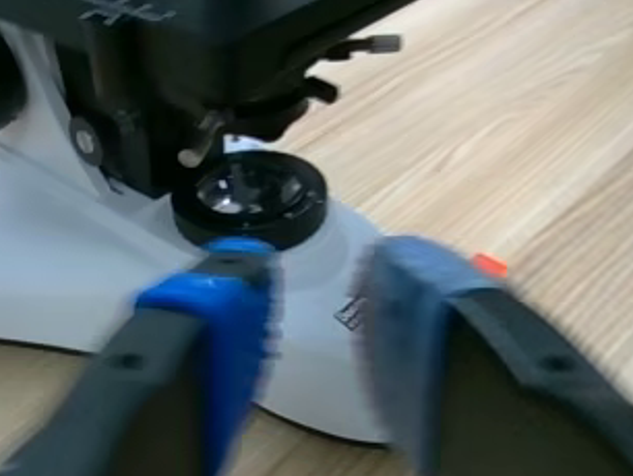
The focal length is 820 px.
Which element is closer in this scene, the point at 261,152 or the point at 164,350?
the point at 164,350

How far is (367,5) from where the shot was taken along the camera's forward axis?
0.25 meters

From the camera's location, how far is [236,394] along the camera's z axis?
128 mm

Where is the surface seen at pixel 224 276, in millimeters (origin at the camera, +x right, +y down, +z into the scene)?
(-15, 6, 130)

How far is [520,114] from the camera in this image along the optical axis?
1.846ft

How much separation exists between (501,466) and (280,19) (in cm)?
14.7

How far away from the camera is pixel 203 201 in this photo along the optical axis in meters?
0.33

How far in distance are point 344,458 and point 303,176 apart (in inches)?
4.60

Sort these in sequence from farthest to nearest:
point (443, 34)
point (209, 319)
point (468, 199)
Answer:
point (443, 34) → point (468, 199) → point (209, 319)

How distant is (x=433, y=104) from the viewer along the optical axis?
57.8cm

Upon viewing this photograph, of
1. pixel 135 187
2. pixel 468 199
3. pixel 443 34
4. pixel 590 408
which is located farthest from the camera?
pixel 443 34

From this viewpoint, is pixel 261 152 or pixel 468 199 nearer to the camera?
pixel 261 152

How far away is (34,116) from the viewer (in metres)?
0.36

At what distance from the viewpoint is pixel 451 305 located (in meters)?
0.12

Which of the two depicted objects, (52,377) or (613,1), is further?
(613,1)

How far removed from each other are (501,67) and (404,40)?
86 millimetres

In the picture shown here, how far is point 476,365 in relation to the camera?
0.11m

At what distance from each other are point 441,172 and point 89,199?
23.2cm

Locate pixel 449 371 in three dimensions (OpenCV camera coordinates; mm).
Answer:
(20, 20, 122)

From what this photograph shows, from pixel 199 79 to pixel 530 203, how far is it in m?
0.30

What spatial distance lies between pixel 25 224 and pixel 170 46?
0.581 ft

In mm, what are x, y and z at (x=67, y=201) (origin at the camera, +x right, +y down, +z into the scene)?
(-114, -17, 366)

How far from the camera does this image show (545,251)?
43.9 centimetres
